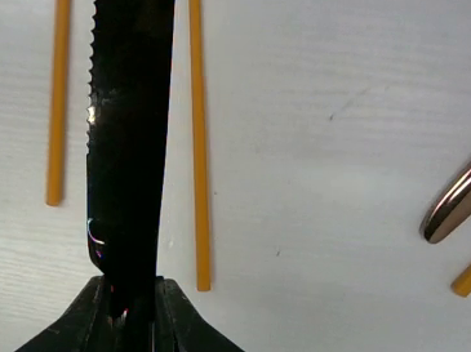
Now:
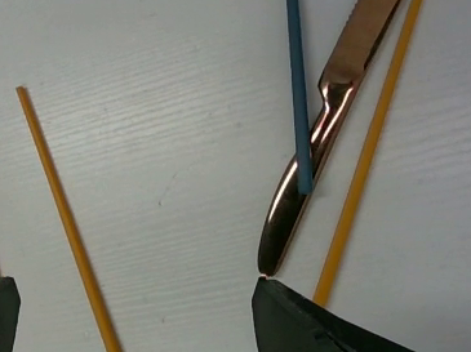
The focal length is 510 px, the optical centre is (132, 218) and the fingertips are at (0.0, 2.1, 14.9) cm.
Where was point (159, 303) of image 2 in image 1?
[281, 234]
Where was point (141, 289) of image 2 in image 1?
[264, 211]
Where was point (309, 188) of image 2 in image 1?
out of view
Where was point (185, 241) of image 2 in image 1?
[345, 172]
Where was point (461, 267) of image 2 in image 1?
out of view
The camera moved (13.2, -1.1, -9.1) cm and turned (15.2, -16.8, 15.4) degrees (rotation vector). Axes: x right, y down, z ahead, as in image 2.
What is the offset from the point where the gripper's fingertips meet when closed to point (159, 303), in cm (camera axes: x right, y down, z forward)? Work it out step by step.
In image 1: (281, 234)
Lens distortion: small
Without the rotation = (281, 234) rotated by (-15.2, 16.8, -15.4) degrees = (492, 314)
Parallax in x = 492 - 159 = 333 px
Pixels from centre = 492 - 132 = 360 px
Depth = (focal length · move right - pixels from centre · move ahead) / parallax = (510 · 13.2 - 360 · (-9.1)) / 333 = (6732 - (-3276)) / 333 = 10008 / 333 = 30.1 cm
Right of the camera = (x - centre x) · depth / focal length = (159 - 132) · 30.1 / 510 = 1.6 cm
Down from the camera = (y - centre y) · depth / focal length = (303 - 218) · 30.1 / 510 = 5.0 cm
Offset = (right, down, depth) - fingertips = (1.6, 5.0, 30.1) - (0.0, 2.1, 14.9) = (1.6, 2.9, 15.2) cm
Between the fingers? no
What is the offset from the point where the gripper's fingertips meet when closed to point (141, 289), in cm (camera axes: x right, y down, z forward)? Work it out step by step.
In image 1: (264, 211)
Lens distortion: small
Without the rotation = (264, 211) rotated by (-15.2, 16.8, -15.4) degrees = (459, 293)
Parallax in x = 459 - 141 = 318 px
Pixels from centre = 459 - 132 = 327 px
Depth = (focal length · move right - pixels from centre · move ahead) / parallax = (510 · 13.2 - 327 · (-9.1)) / 318 = (6732 - (-2975.7)) / 318 = 9707.7 / 318 = 30.5 cm
Right of the camera = (x - centre x) · depth / focal length = (141 - 132) · 30.5 / 510 = 0.5 cm
Down from the camera = (y - centre y) · depth / focal length = (289 - 218) · 30.5 / 510 = 4.2 cm
Offset = (right, down, depth) - fingertips = (0.5, 4.2, 30.5) - (0.0, 2.1, 14.9) = (0.5, 2.1, 15.6) cm
Between the fingers? no
